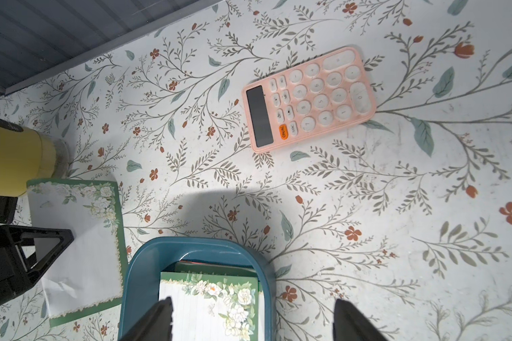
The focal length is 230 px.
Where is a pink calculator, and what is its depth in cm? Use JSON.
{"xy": [310, 97], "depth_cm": 26.1}
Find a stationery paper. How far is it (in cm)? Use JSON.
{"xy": [207, 336], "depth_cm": 25.5}
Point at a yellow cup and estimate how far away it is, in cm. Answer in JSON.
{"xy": [0, 153], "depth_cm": 31.5}
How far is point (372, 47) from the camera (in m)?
0.258
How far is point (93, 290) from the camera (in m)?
0.278
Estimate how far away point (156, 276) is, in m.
0.273
